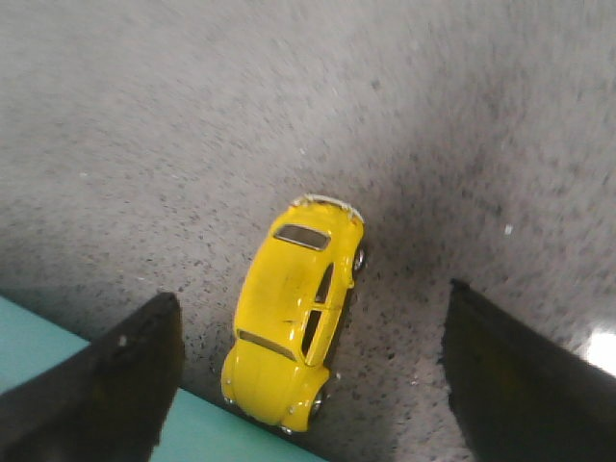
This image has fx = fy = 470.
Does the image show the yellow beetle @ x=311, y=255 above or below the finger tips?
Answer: Above.
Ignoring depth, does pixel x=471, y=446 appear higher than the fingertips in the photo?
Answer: No.
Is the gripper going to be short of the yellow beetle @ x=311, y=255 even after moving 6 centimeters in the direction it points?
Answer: Yes.
